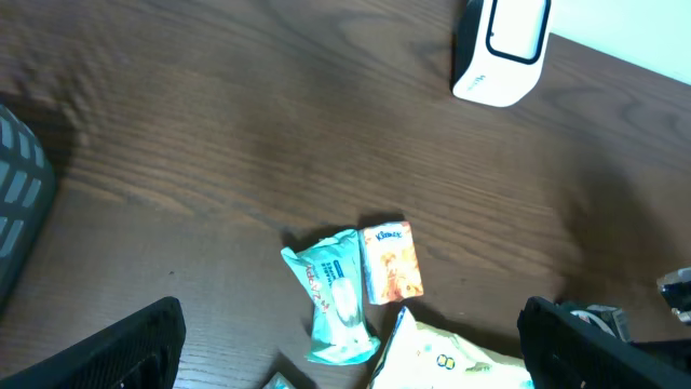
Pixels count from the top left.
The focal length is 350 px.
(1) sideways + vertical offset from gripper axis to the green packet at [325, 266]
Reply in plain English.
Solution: The gripper should go 2.0 centimetres to the left and 12.4 centimetres down.
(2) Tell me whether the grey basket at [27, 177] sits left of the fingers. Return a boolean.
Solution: True
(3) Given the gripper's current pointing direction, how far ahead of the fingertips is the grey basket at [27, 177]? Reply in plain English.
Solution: 14.9 centimetres more.
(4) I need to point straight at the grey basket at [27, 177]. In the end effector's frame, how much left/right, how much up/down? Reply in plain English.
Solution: The in-plane displacement from the gripper axis to the grey basket at [27, 177] amounts to 22.1 centimetres to the left and 2.3 centimetres down.
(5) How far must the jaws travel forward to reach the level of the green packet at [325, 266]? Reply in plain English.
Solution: 18.4 centimetres forward.
